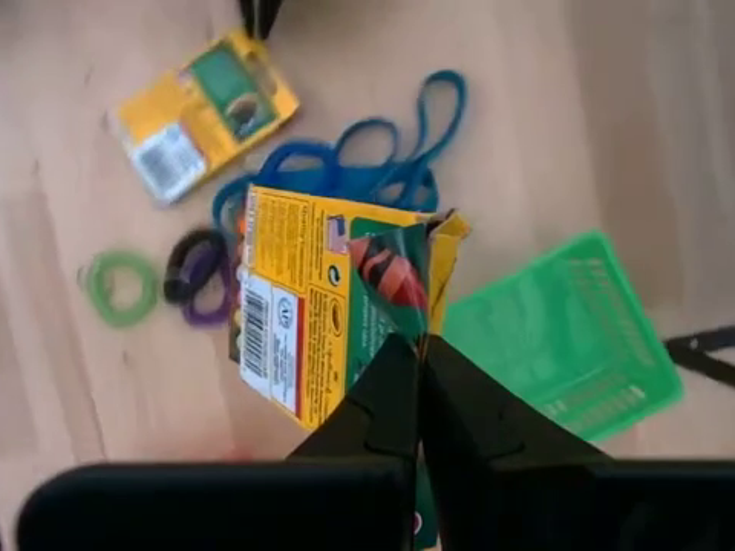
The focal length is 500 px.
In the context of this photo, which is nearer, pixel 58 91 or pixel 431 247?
pixel 431 247

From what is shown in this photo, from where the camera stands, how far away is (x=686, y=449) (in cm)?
34.6

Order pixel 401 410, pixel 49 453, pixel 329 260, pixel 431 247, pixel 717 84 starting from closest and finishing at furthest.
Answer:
pixel 401 410, pixel 431 247, pixel 329 260, pixel 717 84, pixel 49 453

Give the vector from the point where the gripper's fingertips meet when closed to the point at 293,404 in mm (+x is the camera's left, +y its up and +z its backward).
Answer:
(32, -17, -27)

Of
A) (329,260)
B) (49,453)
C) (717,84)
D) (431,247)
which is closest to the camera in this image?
(431,247)

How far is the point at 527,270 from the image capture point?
1.083 ft

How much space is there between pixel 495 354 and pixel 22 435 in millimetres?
345

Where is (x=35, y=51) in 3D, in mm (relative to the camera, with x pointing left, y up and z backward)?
(227, 154, -339)

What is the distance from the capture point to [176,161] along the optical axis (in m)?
0.331

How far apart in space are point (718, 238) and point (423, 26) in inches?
9.69

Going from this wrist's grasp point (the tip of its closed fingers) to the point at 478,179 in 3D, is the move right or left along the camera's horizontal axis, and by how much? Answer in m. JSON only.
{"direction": "right", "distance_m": 0.063}

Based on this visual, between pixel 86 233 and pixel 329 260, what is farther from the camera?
pixel 86 233

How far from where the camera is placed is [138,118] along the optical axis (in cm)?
33.4

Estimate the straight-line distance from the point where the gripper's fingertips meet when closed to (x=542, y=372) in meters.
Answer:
0.259

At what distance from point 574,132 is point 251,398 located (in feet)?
0.945

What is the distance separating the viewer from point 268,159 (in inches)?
12.92

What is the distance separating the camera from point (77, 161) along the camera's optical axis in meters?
0.344

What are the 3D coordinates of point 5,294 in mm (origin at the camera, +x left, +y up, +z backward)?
(257, -14, -353)

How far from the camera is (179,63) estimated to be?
13.17 inches

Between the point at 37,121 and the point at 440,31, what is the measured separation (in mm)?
282

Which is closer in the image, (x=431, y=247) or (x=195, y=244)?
(x=431, y=247)

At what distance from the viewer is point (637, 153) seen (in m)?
0.331

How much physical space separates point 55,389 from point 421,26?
1.182 ft

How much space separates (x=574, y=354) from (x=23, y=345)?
388 millimetres

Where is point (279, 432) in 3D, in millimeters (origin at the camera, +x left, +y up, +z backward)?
(63, -112, -354)

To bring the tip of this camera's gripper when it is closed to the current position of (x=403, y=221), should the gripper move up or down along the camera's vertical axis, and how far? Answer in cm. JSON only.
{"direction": "up", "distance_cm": 3.0}

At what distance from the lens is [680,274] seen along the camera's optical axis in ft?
1.104
